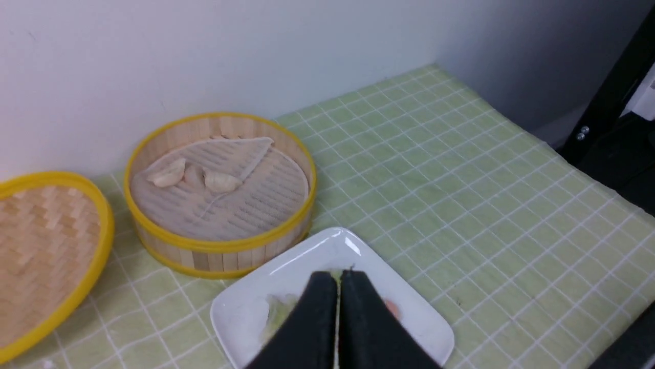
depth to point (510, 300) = 635 millimeters
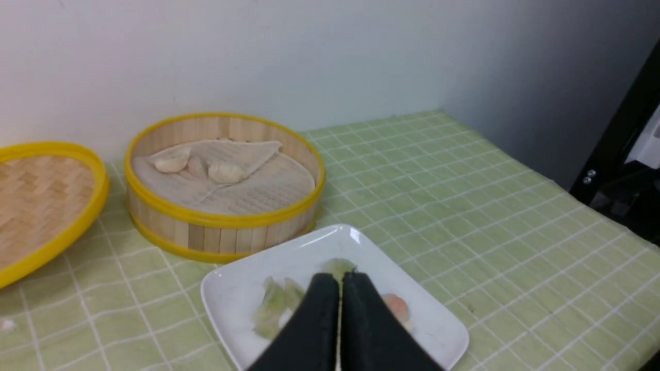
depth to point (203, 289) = 488 millimeters
